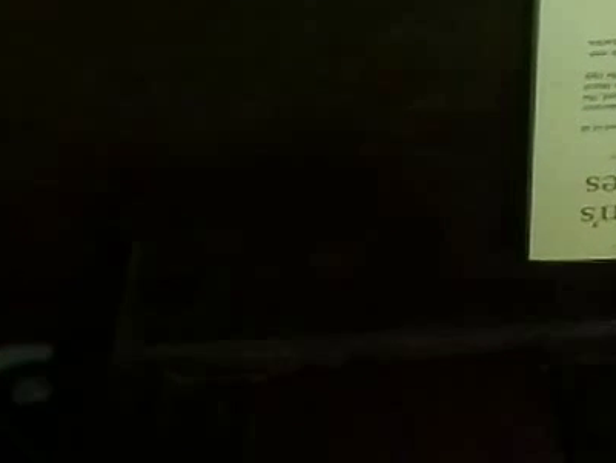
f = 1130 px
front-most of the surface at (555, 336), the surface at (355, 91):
The surface at (355, 91)
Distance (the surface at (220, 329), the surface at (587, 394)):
18.8 centimeters
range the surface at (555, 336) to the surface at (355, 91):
17.7 centimeters
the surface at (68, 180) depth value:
54.2 centimeters
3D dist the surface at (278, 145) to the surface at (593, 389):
20.4 centimeters
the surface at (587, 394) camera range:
58.0 centimeters
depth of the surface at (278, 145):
53.0 centimeters
